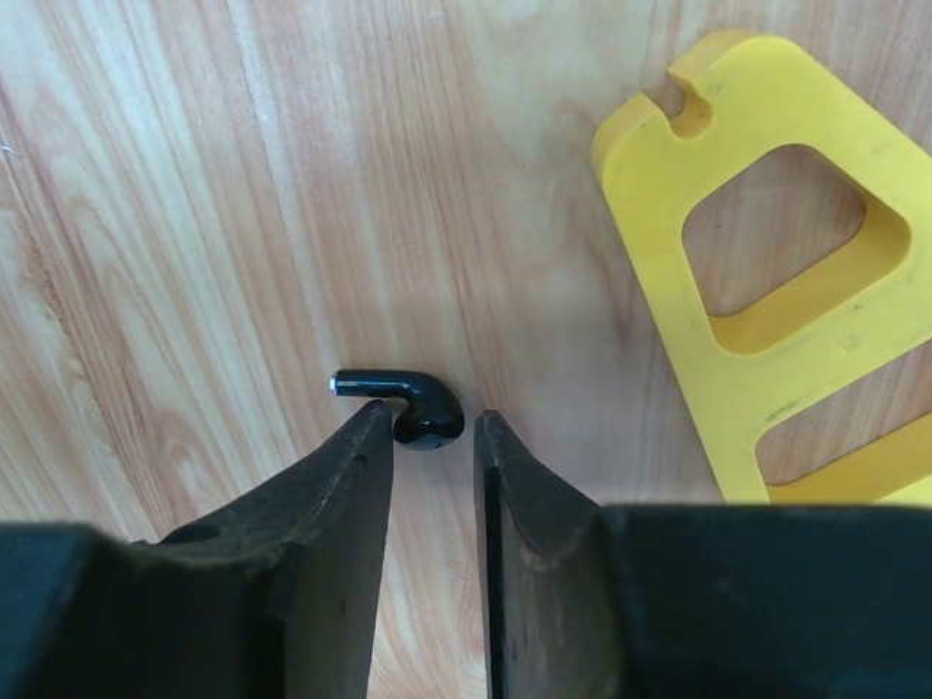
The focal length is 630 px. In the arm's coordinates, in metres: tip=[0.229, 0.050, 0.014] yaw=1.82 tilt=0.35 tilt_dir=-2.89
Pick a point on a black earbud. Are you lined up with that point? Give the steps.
Black earbud: at (428, 423)
Where the gripper would land: (430, 421)
Offset right in the picture ≈ 0.000 m
Offset up in the picture ≈ 0.001 m
Picture right, in the arm's axes = (cos(yaw), sin(yaw)) = (cos(1.82), sin(1.82)) = (-0.247, 0.969)
Picture up, in the arm's axes = (-sin(yaw), cos(yaw)) = (-0.969, -0.247)
Move = offset right × picture right + offset up × picture up = 0.000 × (-0.247, 0.969) + 0.001 × (-0.969, -0.247) = (-0.001, 0.000) m
Goal = tip + move = (0.229, 0.050) + (-0.001, 0.000) = (0.228, 0.050) m
Length of the move = √((-0.001)² + 0.000²) = 0.001 m
Lined up (within 0.02 m)? 0.001 < 0.02, so yes
